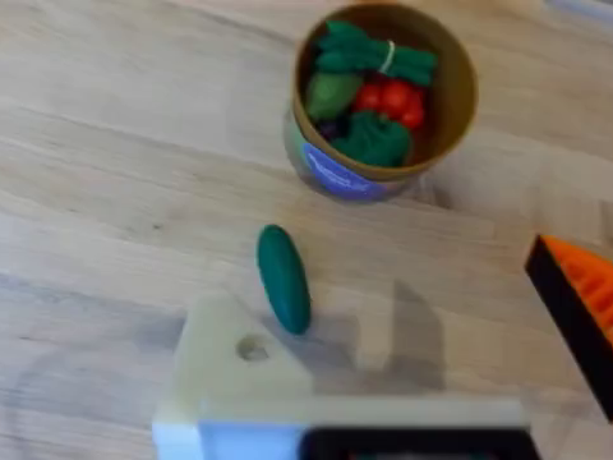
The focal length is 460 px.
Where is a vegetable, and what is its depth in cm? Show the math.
Location: (333, 87)
Endpoints: (332, 117), (334, 72)
Apparent size = sqrt((334 - 332)^2 + (117 - 72)^2) = 45 px
Real size: about 3.2 cm
Distance from the camera = focal length * real size / apparent size = 460 * 3.2 / 45 = 32.7 cm
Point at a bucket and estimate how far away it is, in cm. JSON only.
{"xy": [350, 179], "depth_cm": 34.6}
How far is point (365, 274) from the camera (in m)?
0.399
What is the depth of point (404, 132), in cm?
35.9
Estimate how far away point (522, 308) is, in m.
0.411
